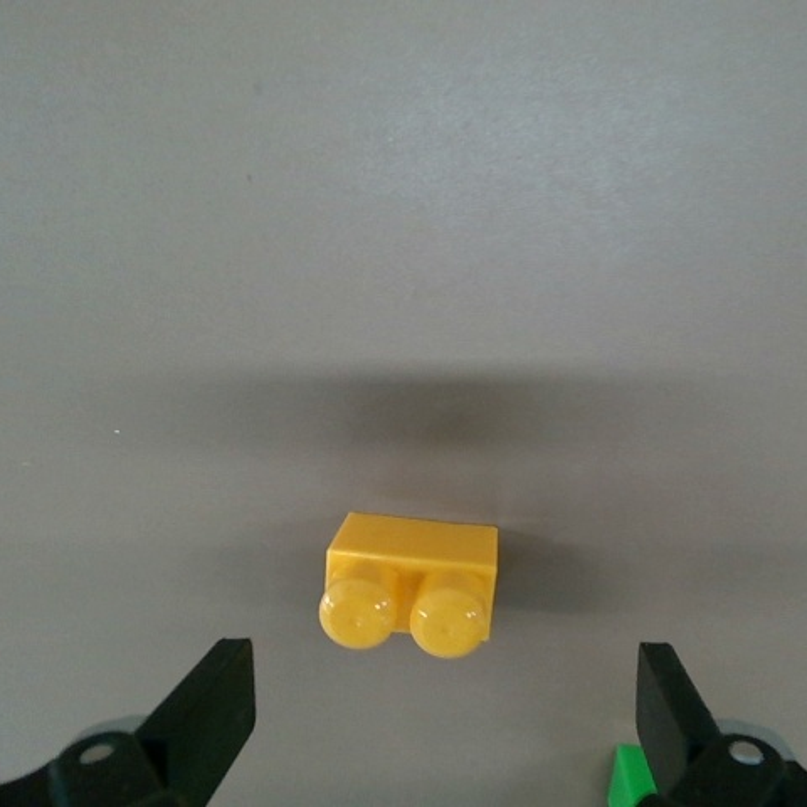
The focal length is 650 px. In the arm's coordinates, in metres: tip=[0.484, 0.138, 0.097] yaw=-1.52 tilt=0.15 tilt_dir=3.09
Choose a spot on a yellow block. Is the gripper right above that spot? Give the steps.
Yellow block: pixel (409, 585)
Going straight down, the gripper lands at: (468, 499)
Gap right in the picture ≈ -0.020 m
Gap up in the picture ≈ -0.017 m
Picture right, in the arm's axes = (cos(yaw), sin(yaw)) = (cos(-1.52), sin(-1.52)) = (0.051, -0.999)
Picture up, in the arm's axes = (-sin(yaw), cos(yaw)) = (0.999, 0.051)
Move = gap right × picture right + gap up × picture up = -0.020 × (0.051, -0.999) + (-0.017) × (0.999, 0.051) = (-0.018, 0.019) m
Target = tip + move = (0.484, 0.138) + (-0.018, 0.019) = (0.466, 0.157) m
Distance to move = √((-0.018)² + 0.019²) = 0.026 m
Lined up (within 0.02 m)? 0.026 ≥ 0.02, so no
